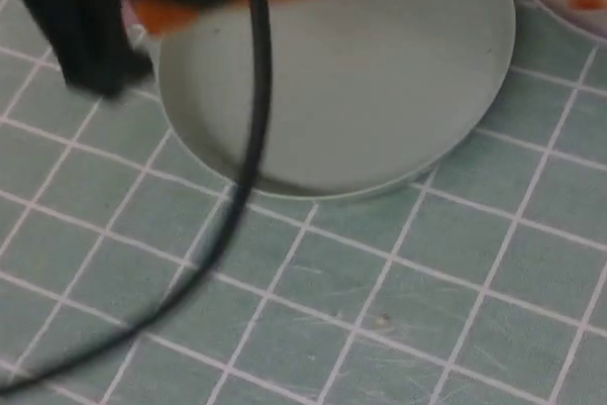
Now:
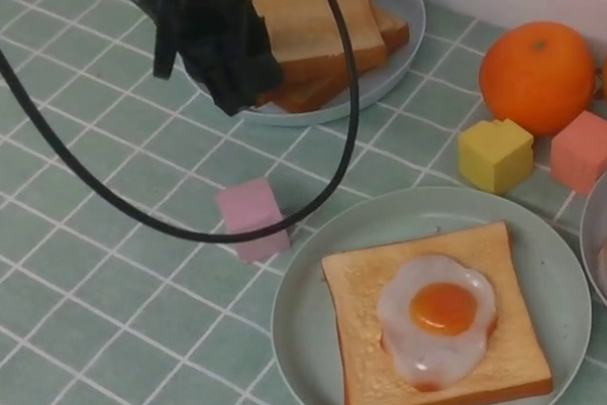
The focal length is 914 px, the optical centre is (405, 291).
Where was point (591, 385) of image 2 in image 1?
[523, 98]
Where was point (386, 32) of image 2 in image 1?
out of view
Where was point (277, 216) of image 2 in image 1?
out of view
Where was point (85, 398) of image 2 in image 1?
out of view
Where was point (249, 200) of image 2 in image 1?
out of view
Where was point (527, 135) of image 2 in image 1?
out of view
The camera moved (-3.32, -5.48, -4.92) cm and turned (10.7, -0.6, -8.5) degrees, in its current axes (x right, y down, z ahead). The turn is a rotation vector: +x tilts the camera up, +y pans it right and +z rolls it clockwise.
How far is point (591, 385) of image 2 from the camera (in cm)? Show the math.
In image 1: (523, 98)
Lens distortion: small
Corrected for the turn = (523, 98) rotated by (-10.7, 0.6, 8.5) degrees = (545, 290)
Disparity in y = 290 - 385 = -95 px
Pixels from centre = 290 - 291 = -1 px
Depth = (focal length × move down - pixels from centre × move ahead) / disparity = (914 × (-5.48) - (-1) × (-4.92)) / (-95) = (-5008.72 - 4.92) / (-95) = -5013.64 / (-95) = 52.8 cm
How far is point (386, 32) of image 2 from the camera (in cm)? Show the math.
In image 1: out of view, so can't triangulate
Depth ≈ 67.3 cm
